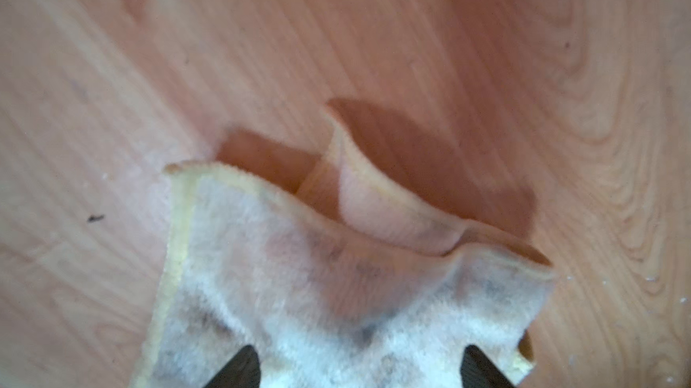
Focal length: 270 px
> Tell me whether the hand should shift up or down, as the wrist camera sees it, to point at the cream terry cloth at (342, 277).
up
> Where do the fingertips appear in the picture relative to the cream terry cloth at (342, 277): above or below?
below
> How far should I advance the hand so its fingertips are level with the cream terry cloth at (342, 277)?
0.023 m
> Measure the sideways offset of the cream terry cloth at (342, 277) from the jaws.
0.007 m left
